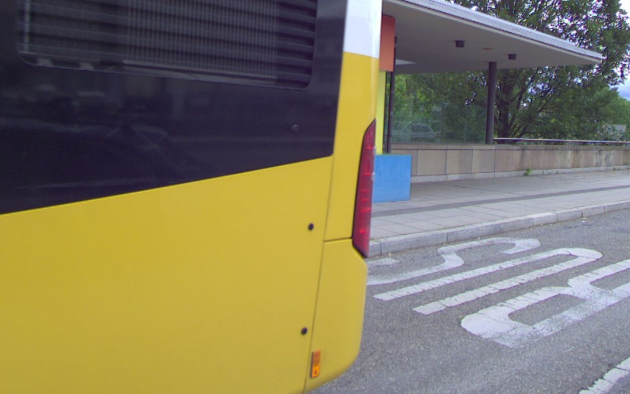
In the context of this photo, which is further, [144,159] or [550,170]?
[550,170]

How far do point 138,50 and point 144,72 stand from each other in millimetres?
90

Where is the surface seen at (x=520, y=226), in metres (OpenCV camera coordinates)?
(3.11, 0.42, 8.75)

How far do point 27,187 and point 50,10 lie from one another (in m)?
0.54

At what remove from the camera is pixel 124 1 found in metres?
1.93

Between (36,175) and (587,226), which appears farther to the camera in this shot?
(587,226)

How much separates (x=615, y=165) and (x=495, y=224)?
53.8 ft

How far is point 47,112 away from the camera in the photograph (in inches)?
66.7

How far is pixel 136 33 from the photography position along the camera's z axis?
6.40 ft

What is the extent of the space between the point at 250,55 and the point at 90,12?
0.60m

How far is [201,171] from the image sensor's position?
2.00 m

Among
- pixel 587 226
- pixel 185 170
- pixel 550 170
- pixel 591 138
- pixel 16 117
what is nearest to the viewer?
pixel 16 117

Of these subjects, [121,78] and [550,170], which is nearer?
[121,78]

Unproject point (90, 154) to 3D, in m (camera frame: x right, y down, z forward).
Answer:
(-0.66, -0.12, 1.74)

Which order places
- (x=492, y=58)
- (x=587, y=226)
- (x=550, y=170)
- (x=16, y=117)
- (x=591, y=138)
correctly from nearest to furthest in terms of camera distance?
(x=16, y=117)
(x=587, y=226)
(x=492, y=58)
(x=550, y=170)
(x=591, y=138)

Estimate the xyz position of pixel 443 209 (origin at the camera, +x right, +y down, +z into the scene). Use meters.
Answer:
(2.02, 0.18, 9.11)

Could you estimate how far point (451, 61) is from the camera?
1696 cm

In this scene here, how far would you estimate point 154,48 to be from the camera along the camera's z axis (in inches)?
77.5

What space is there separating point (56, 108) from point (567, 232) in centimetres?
824

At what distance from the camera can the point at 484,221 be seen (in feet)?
27.3

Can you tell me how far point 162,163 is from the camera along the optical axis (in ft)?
6.26

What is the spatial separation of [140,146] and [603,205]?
10.8 meters

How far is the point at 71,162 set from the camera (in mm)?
1719
